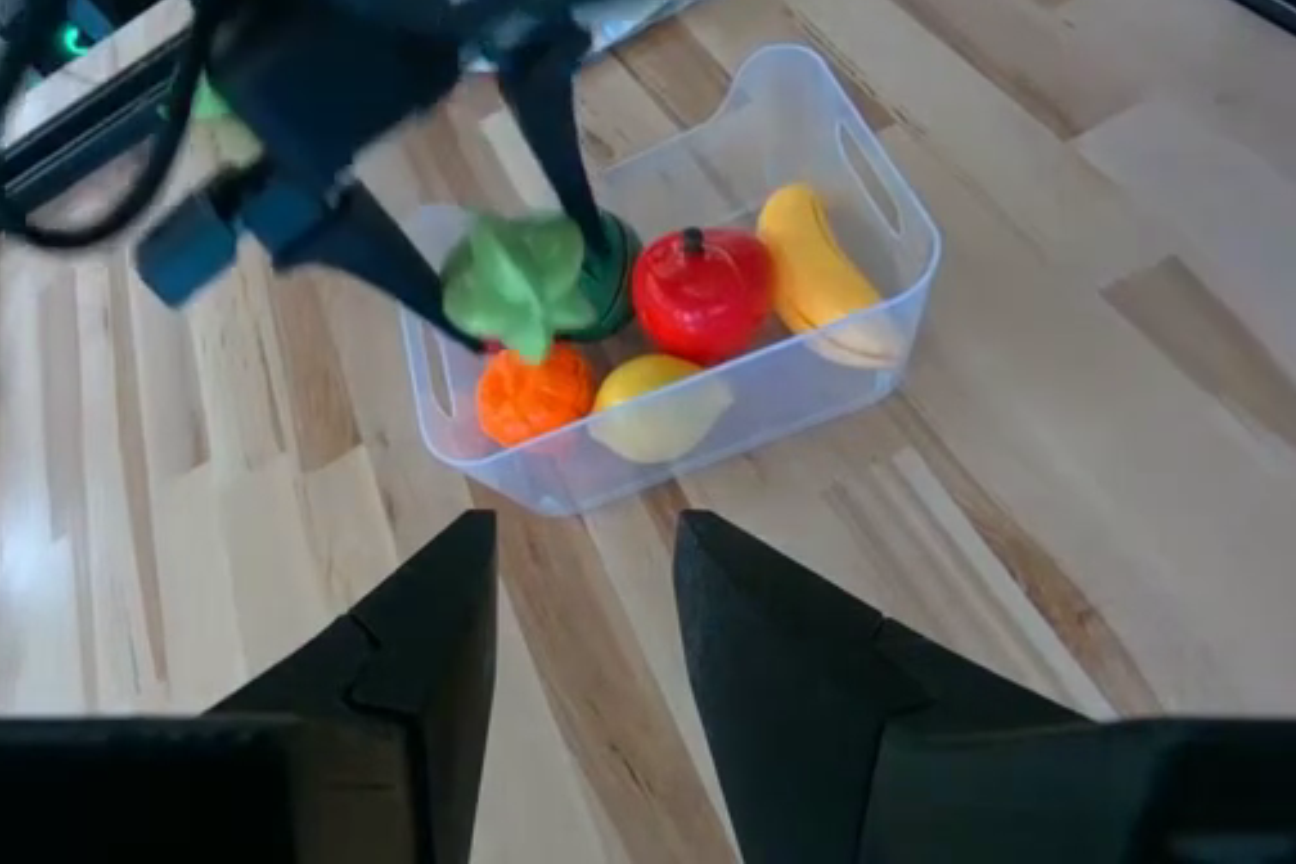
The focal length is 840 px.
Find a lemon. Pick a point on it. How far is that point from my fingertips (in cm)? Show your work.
Where the fingertips would meet: at (603, 555), depth ≈ 11.0 cm
Lemon: at (654, 430), depth ≈ 30.7 cm
Forward = object depth − fingertip depth = 30.7 − 11.0 = 19.7 cm
Right of the fingertips ≈ 3.7 cm
Down from the fingertips ≈ -1.2 cm
Distance = √(forward² + right² + down²) = √(19.7² + 3.7² + (-1.2)²) = 20.1 cm
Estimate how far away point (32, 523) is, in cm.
49.3
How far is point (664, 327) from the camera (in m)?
0.332
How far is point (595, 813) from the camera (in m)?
0.307
